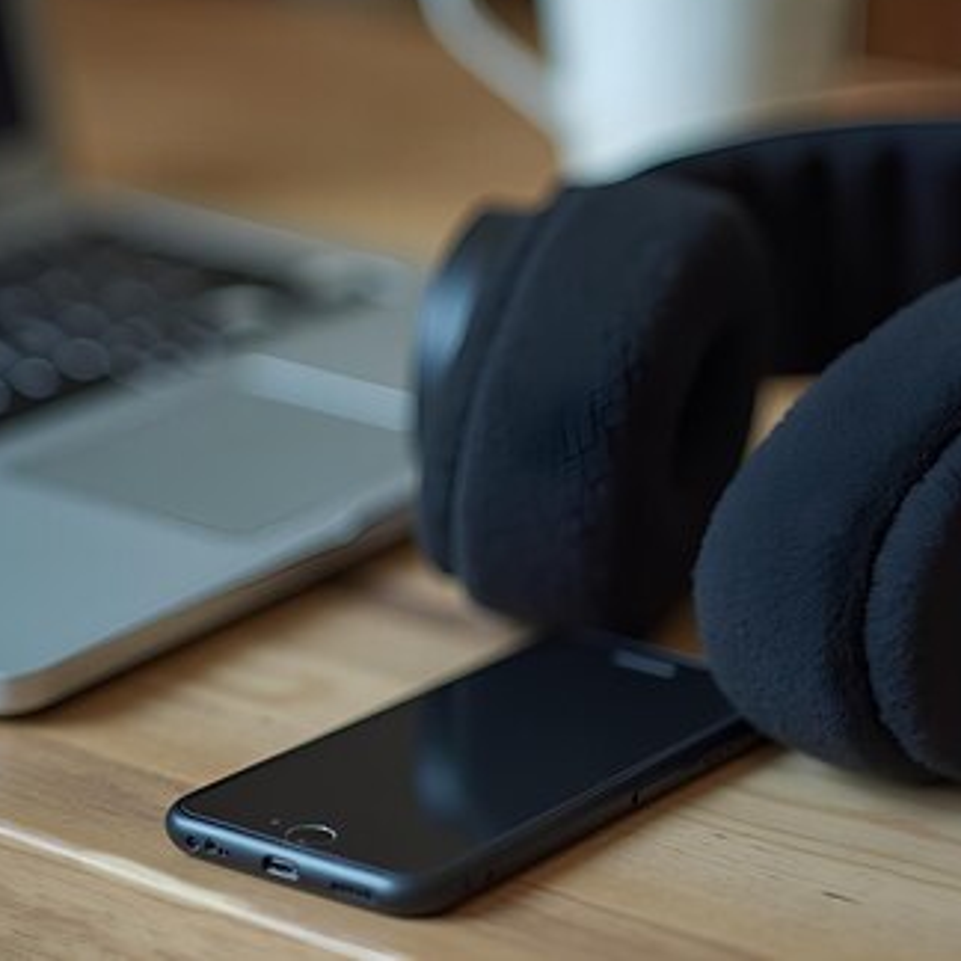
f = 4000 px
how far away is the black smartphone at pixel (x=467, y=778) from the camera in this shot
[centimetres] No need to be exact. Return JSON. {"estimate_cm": 79}
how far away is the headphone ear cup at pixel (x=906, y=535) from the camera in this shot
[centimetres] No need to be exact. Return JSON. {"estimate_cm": 75}
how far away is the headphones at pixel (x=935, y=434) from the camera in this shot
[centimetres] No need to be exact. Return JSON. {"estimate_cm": 75}
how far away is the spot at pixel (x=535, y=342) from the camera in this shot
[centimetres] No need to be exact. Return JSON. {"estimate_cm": 82}
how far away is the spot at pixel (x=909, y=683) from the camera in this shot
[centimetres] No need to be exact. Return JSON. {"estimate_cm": 76}
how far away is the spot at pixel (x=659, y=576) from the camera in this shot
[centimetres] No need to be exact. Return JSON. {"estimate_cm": 85}
